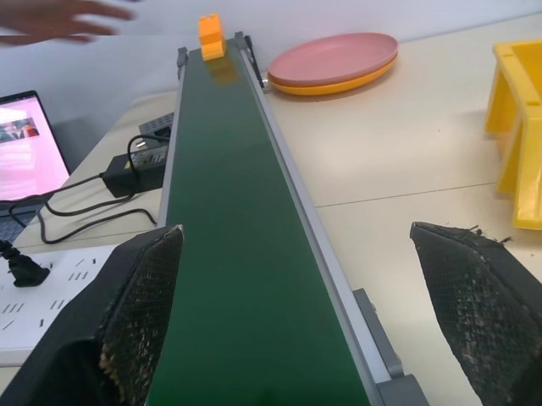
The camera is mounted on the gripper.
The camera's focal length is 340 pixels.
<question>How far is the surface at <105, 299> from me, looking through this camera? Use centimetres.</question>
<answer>Roughly 6.2 cm.</answer>
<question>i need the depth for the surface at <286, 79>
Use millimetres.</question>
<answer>Maybe 481 mm.</answer>
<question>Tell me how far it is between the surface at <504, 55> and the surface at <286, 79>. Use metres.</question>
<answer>About 0.275 m.</answer>
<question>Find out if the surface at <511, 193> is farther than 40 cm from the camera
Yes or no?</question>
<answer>no</answer>
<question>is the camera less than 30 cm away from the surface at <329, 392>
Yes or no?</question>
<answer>yes</answer>
